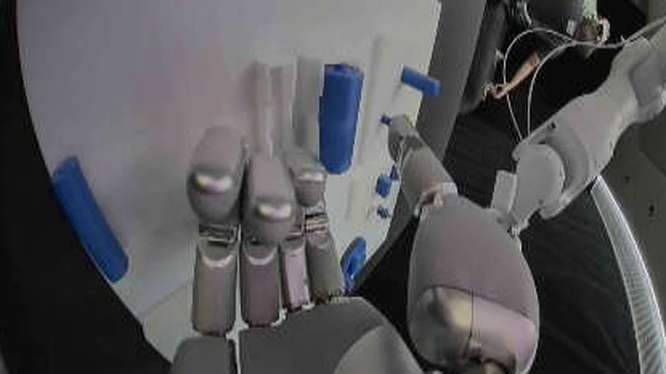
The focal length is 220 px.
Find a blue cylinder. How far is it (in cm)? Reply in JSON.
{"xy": [337, 108], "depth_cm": 12.9}
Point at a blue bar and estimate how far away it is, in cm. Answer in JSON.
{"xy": [424, 84], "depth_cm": 20.2}
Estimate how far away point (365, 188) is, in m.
0.262
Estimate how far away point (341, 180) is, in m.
0.217
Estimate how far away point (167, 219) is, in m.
0.092
